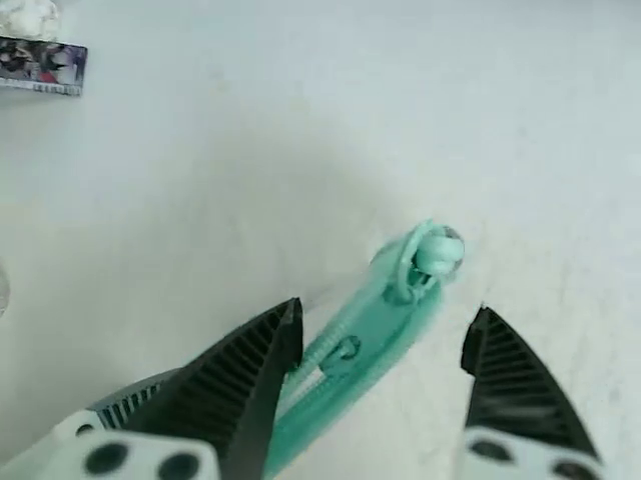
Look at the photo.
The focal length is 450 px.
estimated depth of the surface at (492,376): 10.0 centimetres
the surface at (514,55) or the surface at (547,411) in front: the surface at (547,411)
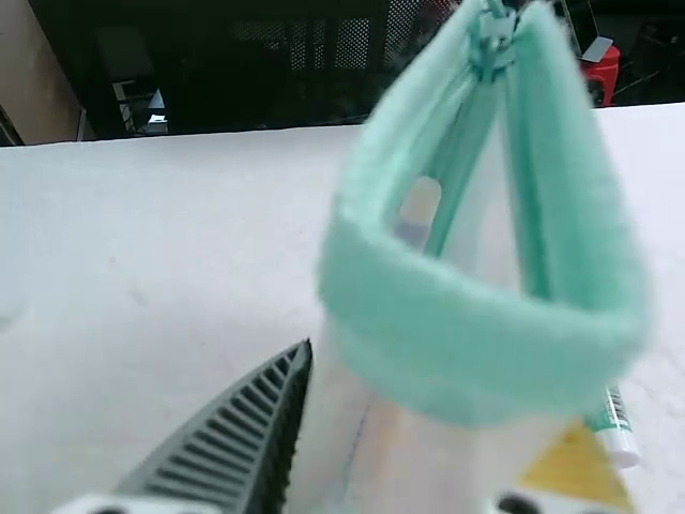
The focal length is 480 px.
estimated depth of the surface at (195,166): 42.2 centimetres
the surface at (352,109) or the surface at (50,478) in front: the surface at (50,478)
